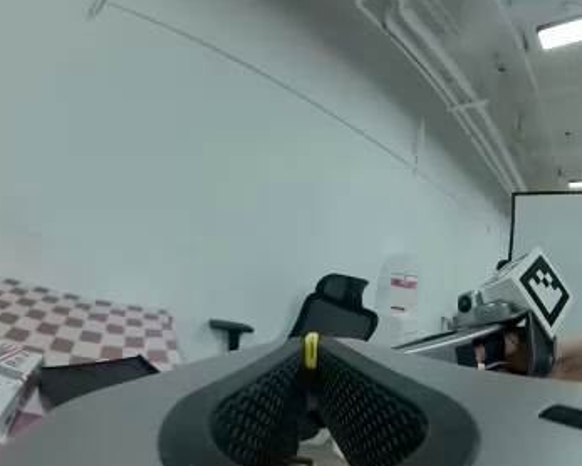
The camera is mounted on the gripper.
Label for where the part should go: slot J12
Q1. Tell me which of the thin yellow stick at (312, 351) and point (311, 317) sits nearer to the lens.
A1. thin yellow stick at (312, 351)

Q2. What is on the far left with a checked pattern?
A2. A checkered cloth

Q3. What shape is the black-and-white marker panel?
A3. The marker panel is square.

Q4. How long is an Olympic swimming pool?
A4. An Olympic swimming pool is 50 metres long.

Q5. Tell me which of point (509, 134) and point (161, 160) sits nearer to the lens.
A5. point (161, 160)

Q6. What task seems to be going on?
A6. The gripper seems to be holding a small yellow object above or near a table.

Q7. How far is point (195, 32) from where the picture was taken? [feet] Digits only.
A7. 3.6

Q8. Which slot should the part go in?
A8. The part should go in slot J12.

